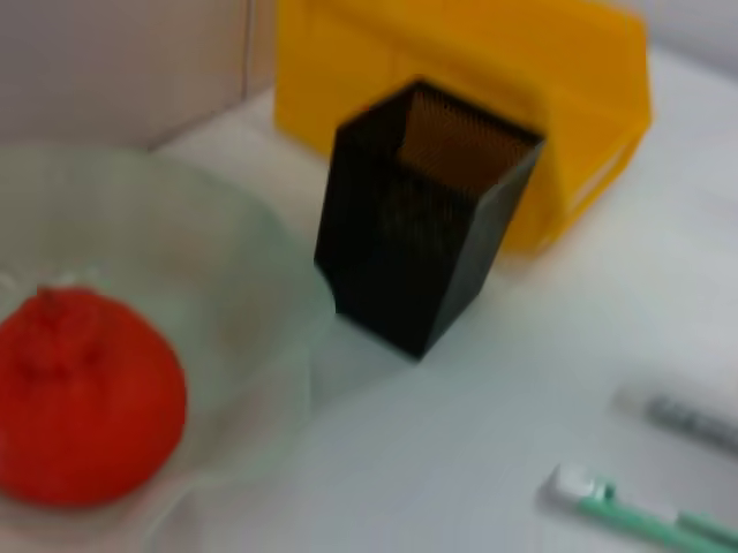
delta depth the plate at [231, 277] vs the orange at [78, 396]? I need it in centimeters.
9.2cm
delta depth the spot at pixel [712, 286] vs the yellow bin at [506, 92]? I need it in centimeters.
8.8cm
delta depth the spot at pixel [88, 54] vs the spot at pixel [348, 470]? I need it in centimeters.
5.5cm
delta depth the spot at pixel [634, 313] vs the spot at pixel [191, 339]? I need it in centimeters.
7.0cm
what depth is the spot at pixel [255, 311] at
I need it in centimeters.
32.4cm
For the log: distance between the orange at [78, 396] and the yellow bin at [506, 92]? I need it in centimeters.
23.9cm
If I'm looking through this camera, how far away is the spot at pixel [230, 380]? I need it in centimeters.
31.9cm
